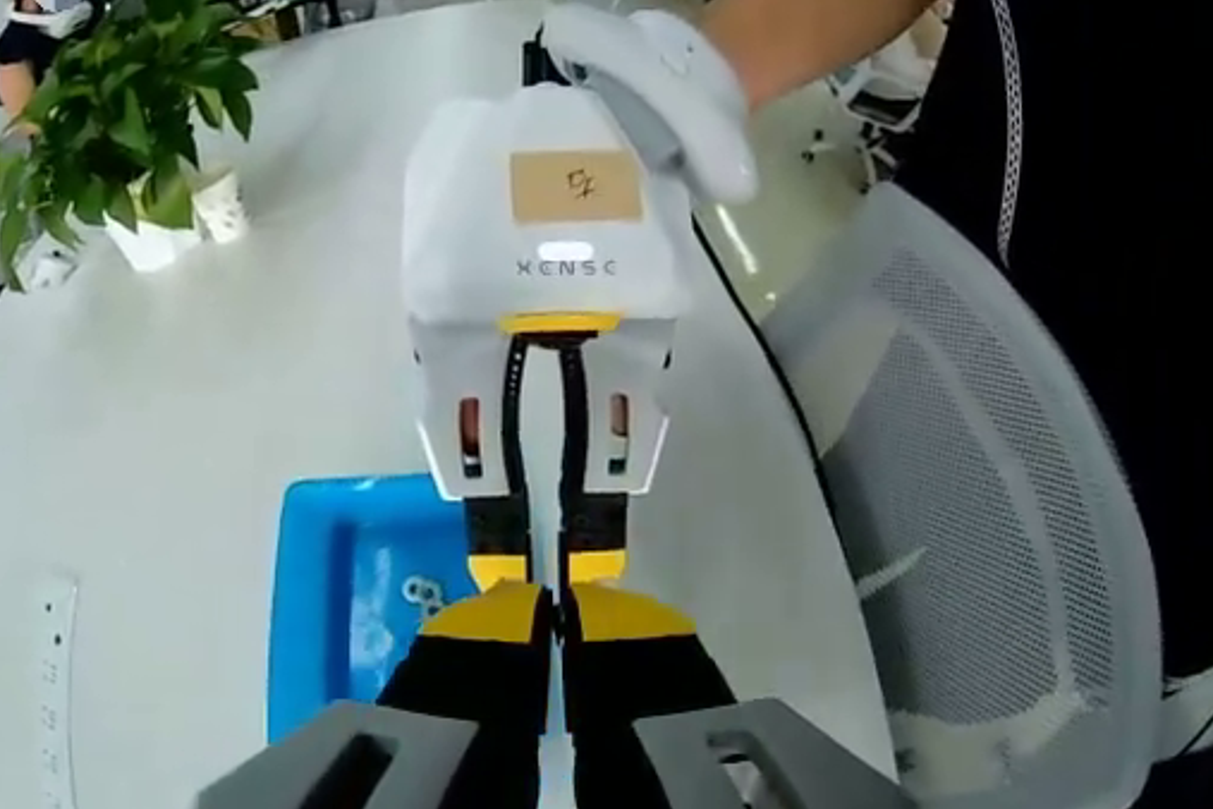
### On screen, is the tan label positioned down or up compared with the blue container seen at (369, 546)?
Up.

### Centring the blue container seen at (369, 546) horizontally in the frame: does it need to travel right or left?
Right.

### Getting the tan label to the blue container seen at (369, 546) means moving it which way on screen, right or left?
Left.

### With respect to the tan label, where is the blue container seen at (369, 546) in depth from the camera: closer or farther?
Farther.

